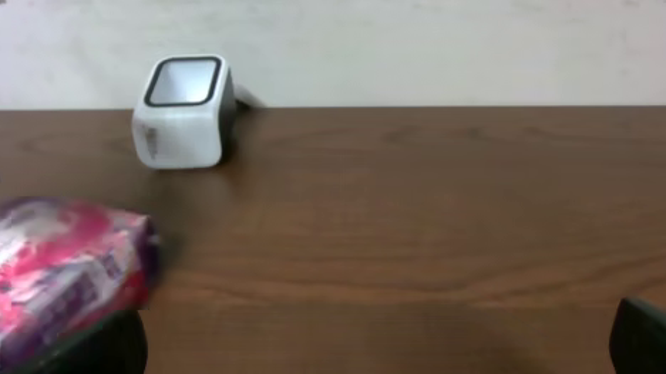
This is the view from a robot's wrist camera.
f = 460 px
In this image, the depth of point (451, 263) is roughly thirty-five centimetres.
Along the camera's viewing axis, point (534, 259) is thirty-four centimetres out.
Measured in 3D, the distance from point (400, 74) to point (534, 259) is thirty-one centimetres.
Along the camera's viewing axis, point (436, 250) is thirty-six centimetres out.
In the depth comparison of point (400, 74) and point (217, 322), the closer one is point (217, 322).
